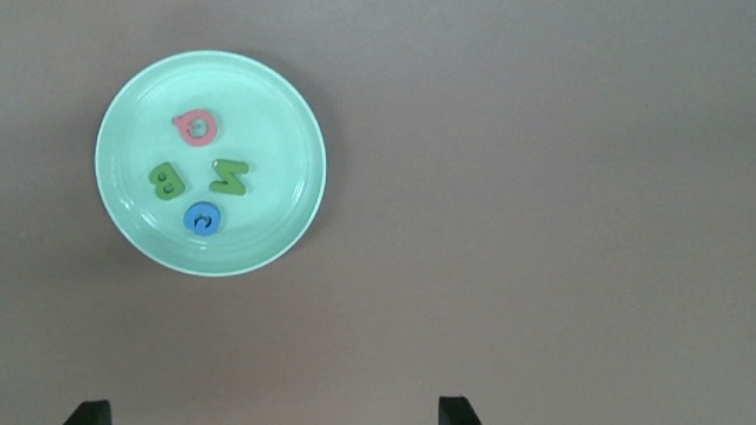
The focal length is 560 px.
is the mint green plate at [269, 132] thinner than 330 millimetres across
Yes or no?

yes

